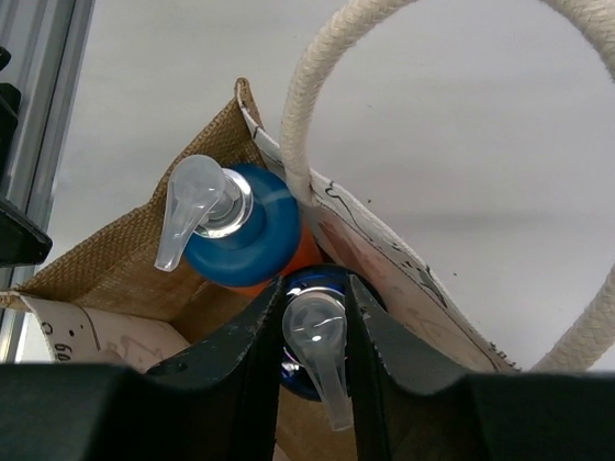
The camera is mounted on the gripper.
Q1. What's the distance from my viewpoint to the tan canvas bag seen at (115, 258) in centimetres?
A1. Around 19.2 cm.

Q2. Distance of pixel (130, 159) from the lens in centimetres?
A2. Roughly 36.4 cm from the viewpoint.

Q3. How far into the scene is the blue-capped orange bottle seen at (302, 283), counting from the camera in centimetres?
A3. About 14.8 cm.

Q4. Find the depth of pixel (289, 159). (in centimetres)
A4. Approximately 16.2 cm.

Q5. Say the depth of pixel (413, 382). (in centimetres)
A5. The depth is 6.7 cm.

